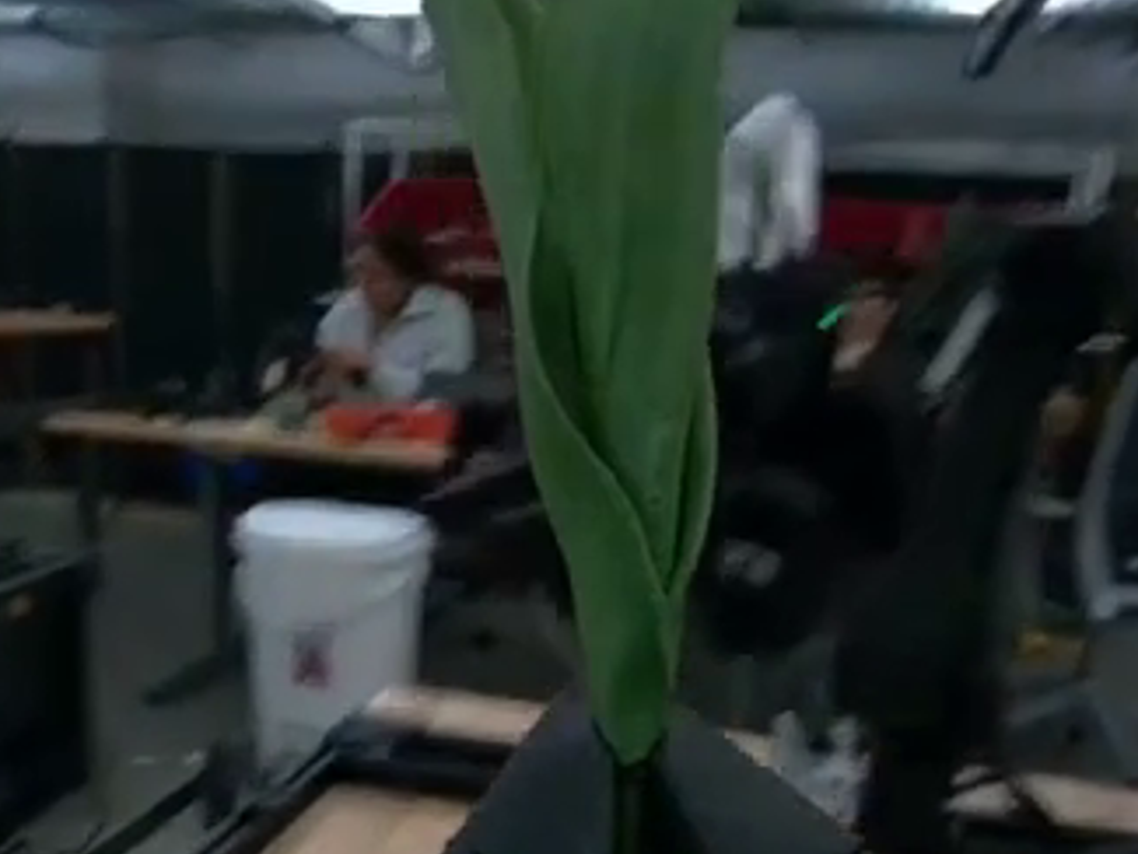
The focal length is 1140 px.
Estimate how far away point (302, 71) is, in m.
4.793
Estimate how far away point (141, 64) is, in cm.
480.7
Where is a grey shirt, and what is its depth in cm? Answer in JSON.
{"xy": [425, 348], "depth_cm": 334.5}
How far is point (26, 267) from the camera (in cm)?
479.0
